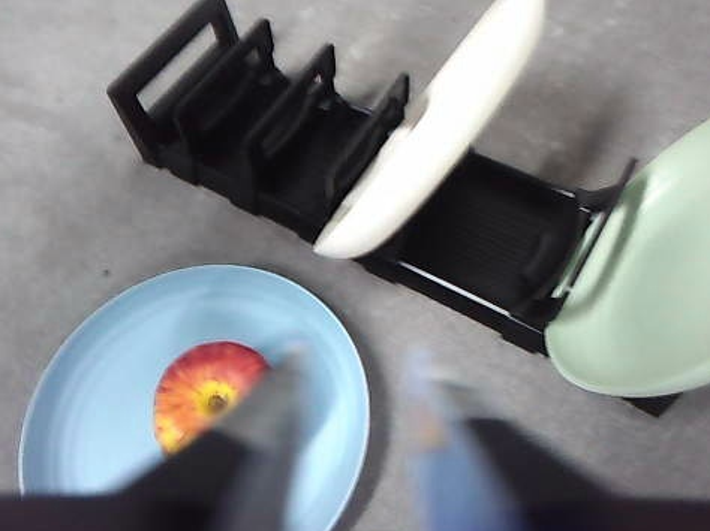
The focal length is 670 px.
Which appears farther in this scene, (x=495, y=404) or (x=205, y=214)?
(x=205, y=214)

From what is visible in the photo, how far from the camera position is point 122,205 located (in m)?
0.501

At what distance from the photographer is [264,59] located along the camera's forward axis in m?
0.506

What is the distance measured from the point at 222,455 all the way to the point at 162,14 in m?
0.591

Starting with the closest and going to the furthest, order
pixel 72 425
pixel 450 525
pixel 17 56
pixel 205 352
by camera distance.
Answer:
pixel 450 525, pixel 205 352, pixel 72 425, pixel 17 56

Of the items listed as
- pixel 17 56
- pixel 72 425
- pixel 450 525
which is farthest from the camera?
pixel 17 56

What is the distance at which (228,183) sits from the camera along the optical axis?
48.0cm

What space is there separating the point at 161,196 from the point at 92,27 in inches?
8.15

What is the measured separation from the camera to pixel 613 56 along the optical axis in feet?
1.765

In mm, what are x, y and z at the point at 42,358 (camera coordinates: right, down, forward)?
(-203, 60, 445)

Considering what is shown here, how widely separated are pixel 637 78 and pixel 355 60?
8.84 inches

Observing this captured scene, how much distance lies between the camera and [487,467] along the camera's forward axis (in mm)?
87

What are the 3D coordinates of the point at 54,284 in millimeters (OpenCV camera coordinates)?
(-208, 13, 471)

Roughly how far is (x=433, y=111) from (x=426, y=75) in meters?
0.261

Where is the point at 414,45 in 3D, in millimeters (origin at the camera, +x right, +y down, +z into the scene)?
(50, -186, 561)

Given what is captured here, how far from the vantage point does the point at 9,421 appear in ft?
1.399

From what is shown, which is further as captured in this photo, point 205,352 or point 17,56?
point 17,56

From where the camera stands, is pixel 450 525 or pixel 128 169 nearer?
pixel 450 525

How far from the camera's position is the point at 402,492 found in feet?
1.288

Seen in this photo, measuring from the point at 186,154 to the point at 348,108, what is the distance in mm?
125

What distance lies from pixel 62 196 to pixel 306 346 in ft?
0.749

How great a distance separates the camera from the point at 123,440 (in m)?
0.412

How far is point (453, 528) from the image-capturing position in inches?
3.92
